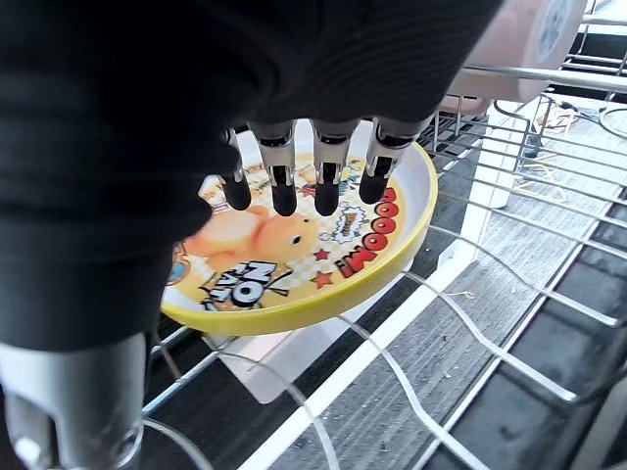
How far away does the spot at (155, 243) sit from the point where this was shot in centimeters?
6.6
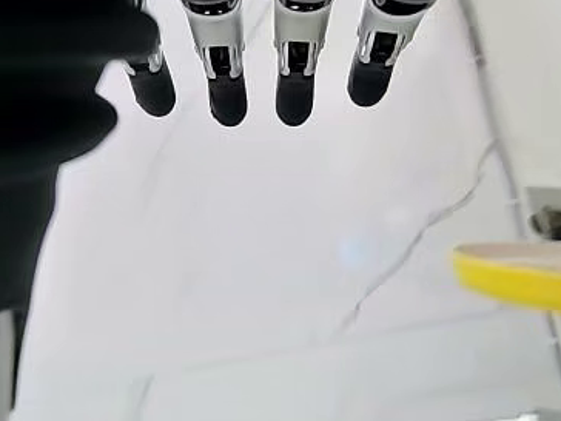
How far away does the spot at (90, 80) sit from the point where this was shot in centimeters?
6.4
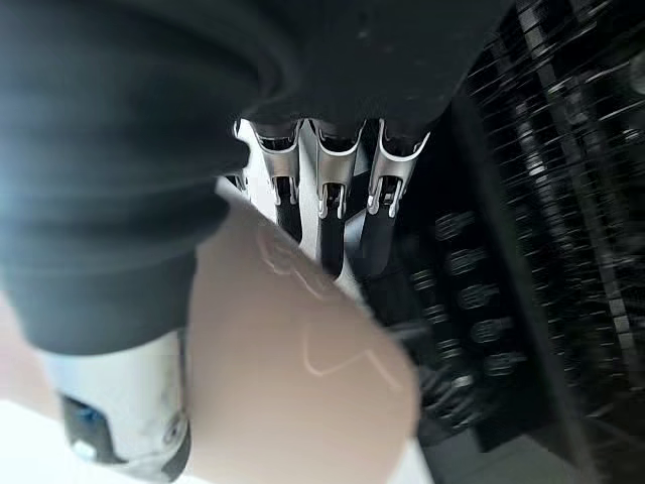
How far away does the spot at (334, 376) sit from the point where this was shot in centimeters?
8.9
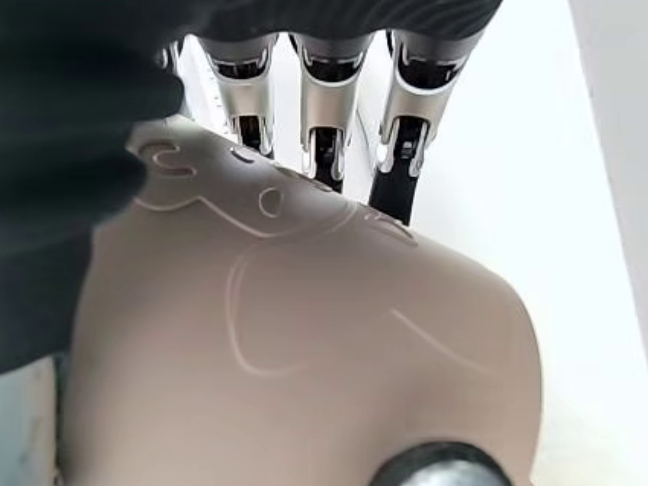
How far away does the spot at (121, 346) sit from the point where this was shot in centimeters?
7.7
